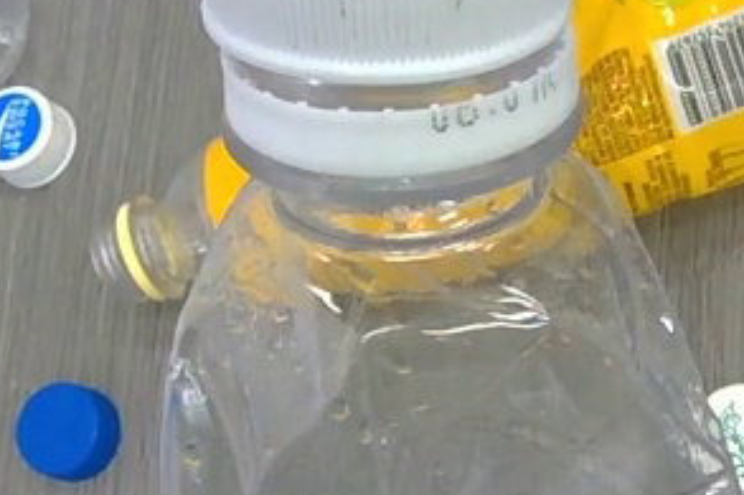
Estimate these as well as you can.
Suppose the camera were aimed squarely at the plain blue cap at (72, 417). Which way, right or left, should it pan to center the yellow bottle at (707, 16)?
Right
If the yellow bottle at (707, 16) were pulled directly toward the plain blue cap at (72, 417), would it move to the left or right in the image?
Left
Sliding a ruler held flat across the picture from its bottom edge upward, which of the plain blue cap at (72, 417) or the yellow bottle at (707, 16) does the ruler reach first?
The plain blue cap
